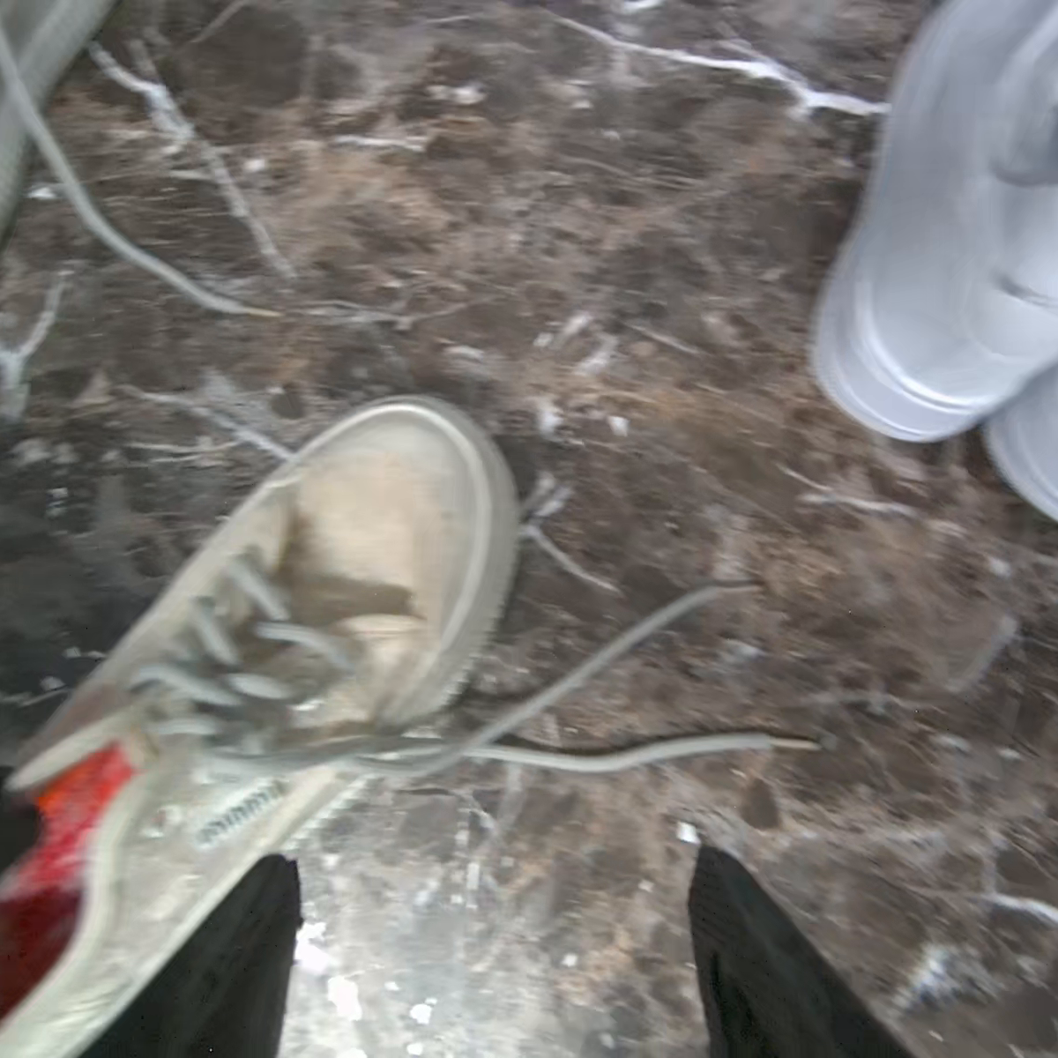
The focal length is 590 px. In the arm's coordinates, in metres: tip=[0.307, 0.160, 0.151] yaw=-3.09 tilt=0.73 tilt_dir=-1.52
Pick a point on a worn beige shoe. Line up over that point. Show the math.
Worn beige shoe: at (383, 532)
Where the gripper would land: (489, 787)
Gap right in the image ≈ -0.037 m
Gap up in the image ≈ 0.082 m
Image right, in the arm's axes = (cos(yaw), sin(yaw)) = (cos(-3.09), sin(-3.09)) = (-0.999, -0.052)
Image up, in the arm's axes = (-sin(yaw), cos(yaw)) = (0.052, -0.999)
Move = gap right × image right + gap up × image up = -0.037 × (-0.999, -0.052) + 0.082 × (0.052, -0.999) = (0.041, -0.080) m
Target = tip + move = (0.307, 0.160) + (0.041, -0.080) = (0.348, 0.080) m
Length of the move = √(0.041² + (-0.080)²) = 0.090 m
Lined up before moving (within 0.02 m)? 0.090 ≥ 0.02, so no
